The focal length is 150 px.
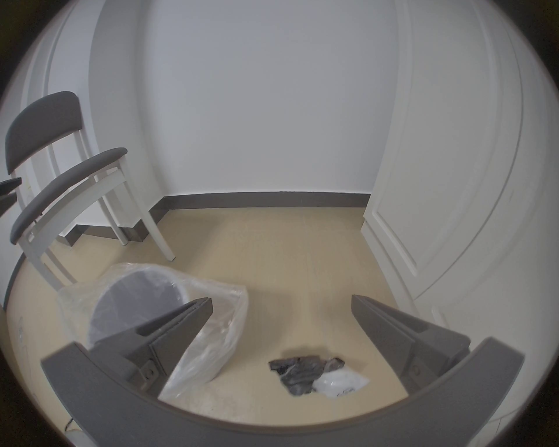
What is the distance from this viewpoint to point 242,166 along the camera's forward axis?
2.206 ft

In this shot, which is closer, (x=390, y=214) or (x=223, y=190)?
(x=390, y=214)

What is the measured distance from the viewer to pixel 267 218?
738 millimetres

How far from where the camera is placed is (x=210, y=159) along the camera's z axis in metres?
0.64

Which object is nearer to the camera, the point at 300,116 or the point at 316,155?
the point at 300,116

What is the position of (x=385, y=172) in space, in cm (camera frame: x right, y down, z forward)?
(36.2, -17.6, 43.1)

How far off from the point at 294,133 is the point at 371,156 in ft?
1.29

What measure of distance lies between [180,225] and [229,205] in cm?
28.1

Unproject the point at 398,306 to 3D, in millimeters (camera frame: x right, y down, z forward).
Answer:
(381, 263, 365)

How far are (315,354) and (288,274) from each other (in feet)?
0.84

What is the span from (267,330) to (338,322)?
19.8 cm

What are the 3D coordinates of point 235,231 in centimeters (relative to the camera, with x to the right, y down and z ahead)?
(-20.1, 3.1, 66.1)

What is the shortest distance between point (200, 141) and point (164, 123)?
0.22 metres

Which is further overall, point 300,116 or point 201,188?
point 201,188

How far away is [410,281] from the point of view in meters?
0.32

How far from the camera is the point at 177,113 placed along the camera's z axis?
0.49 meters

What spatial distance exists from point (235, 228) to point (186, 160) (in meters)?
0.43

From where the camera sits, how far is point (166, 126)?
0.52 m

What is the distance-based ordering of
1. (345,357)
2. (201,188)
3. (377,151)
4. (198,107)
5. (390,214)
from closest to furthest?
(345,357), (390,214), (198,107), (377,151), (201,188)

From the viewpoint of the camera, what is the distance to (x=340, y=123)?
55.0cm

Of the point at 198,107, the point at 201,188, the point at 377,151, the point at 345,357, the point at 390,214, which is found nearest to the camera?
the point at 345,357

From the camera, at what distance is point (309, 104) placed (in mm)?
506

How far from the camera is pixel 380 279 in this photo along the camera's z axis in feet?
1.50
